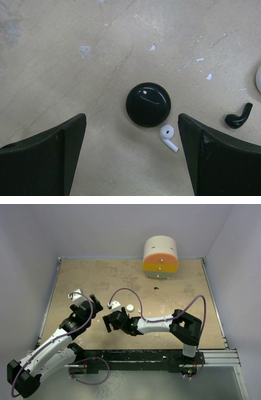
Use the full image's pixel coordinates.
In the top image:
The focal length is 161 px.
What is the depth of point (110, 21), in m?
0.193
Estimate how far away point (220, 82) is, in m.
0.174
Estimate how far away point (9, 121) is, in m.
0.219
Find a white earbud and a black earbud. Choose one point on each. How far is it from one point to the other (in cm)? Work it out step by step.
White earbud: at (168, 137), depth ≈ 17.3 cm
Black earbud: at (238, 117), depth ≈ 16.3 cm
Difference across the image ≈ 7.4 cm
Depth difference = 17.3 − 16.3 = 1.0 cm
Total distance = √(difference across the image² + depth difference²) = √(7.4² + 1.0²) = 7.5 cm
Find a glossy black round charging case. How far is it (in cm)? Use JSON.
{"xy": [147, 104], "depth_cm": 16.7}
